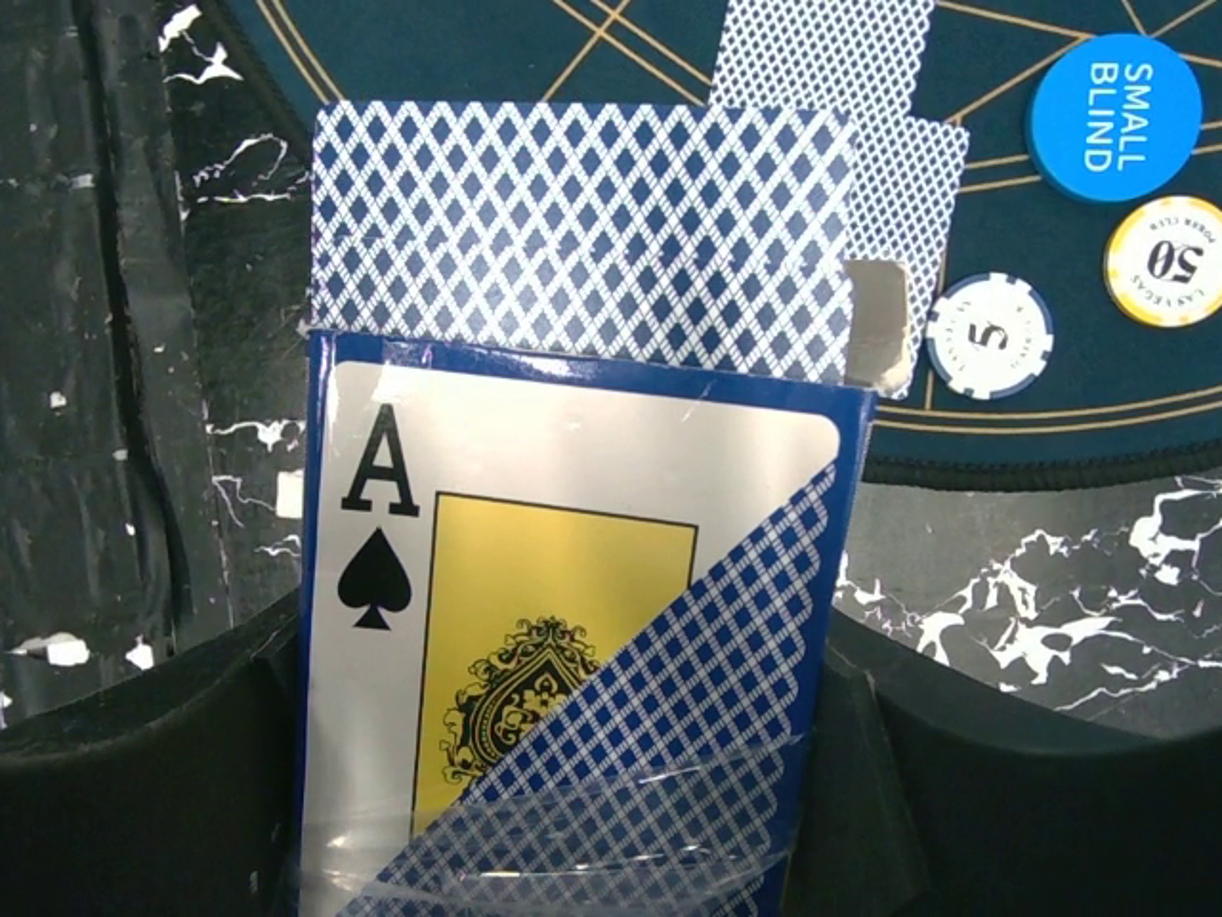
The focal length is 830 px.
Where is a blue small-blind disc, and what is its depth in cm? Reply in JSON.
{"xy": [1114, 115], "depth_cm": 25.2}
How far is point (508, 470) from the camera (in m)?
0.10
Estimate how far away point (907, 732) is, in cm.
7.3
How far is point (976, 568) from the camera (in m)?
0.27
